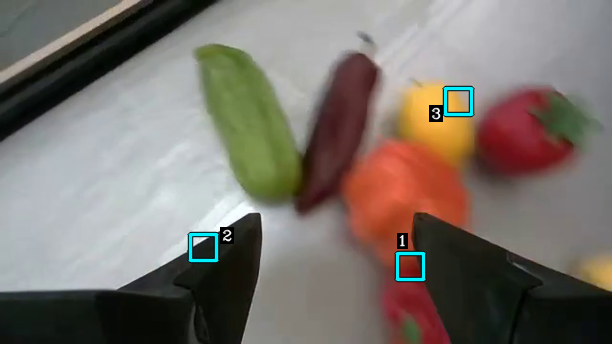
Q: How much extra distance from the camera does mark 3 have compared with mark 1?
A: Relative to the camera, mark 3 is deeper than mark 1 by 1.2 inches.
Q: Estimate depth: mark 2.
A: The estimated depth of mark 2 from the camera is 3.1 inches.
